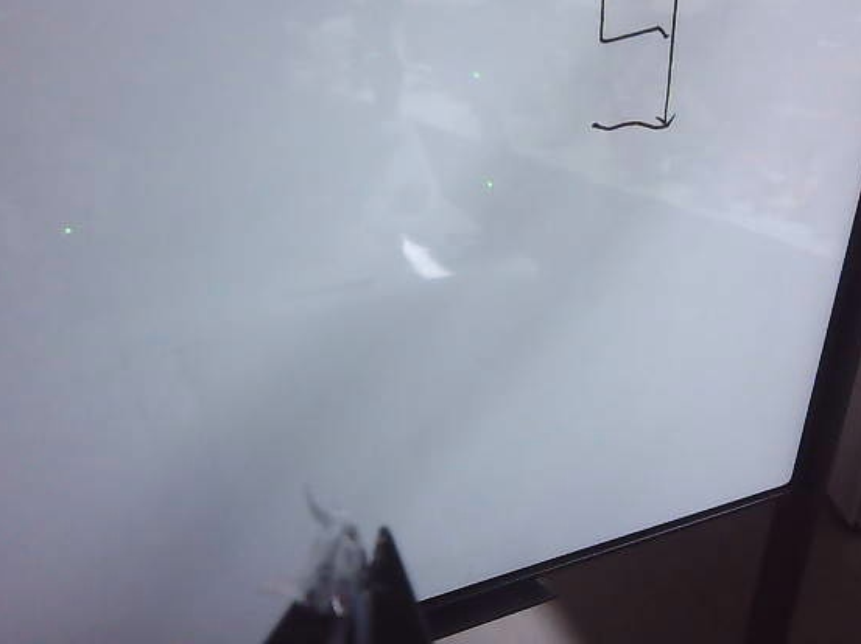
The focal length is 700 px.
**Question:** How far should you strafe to line up with the whiteboard at pixel (285,220)?
[a] left by 0.080 metres
[b] right by 0.080 metres
**Answer:** a

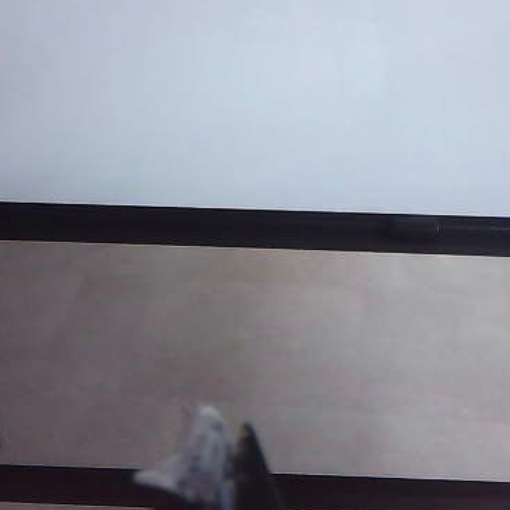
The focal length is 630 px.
**Question:** How far should you strafe to line up with the whiteboard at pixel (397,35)?
[a] left by 0.070 metres
[b] right by 0.070 metres
**Answer:** b

